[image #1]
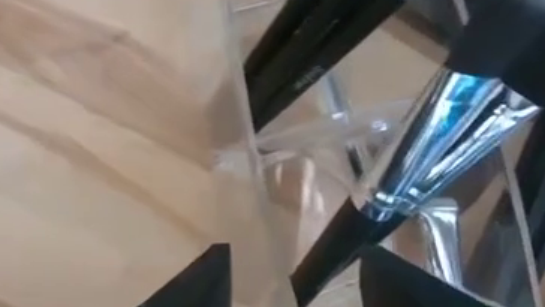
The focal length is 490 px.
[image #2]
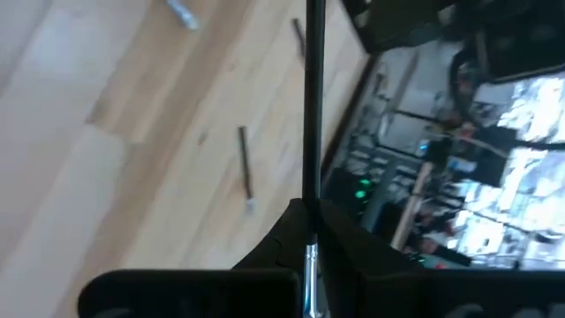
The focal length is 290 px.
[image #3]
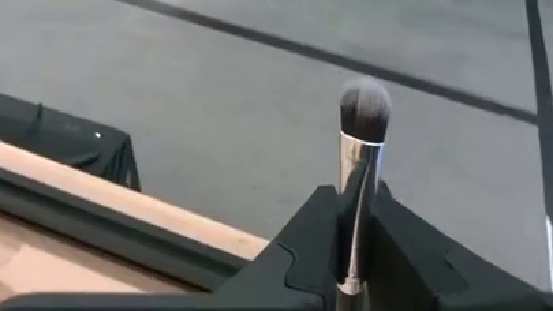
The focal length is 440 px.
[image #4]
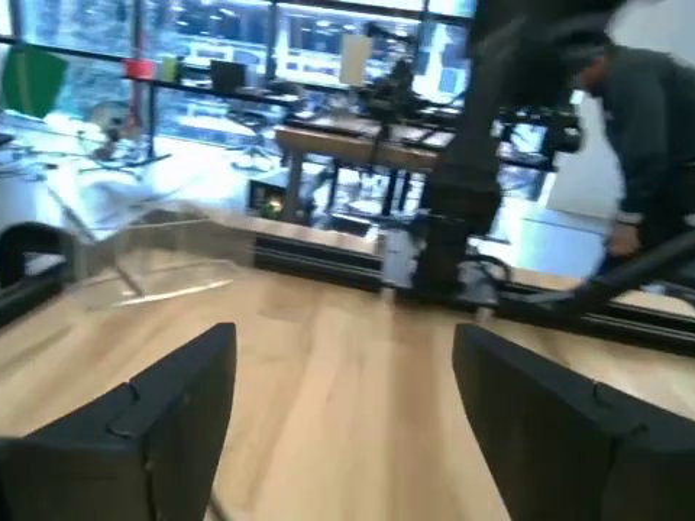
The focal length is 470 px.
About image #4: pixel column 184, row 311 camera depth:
0.435m
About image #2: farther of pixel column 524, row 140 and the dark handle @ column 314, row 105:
Pixel column 524, row 140
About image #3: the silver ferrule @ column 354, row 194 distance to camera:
0.090m
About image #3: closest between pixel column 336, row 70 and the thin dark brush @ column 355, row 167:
The thin dark brush @ column 355, row 167
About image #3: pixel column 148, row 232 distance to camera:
0.248m
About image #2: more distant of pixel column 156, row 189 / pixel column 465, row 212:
Pixel column 465, row 212
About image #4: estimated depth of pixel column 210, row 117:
4.050m
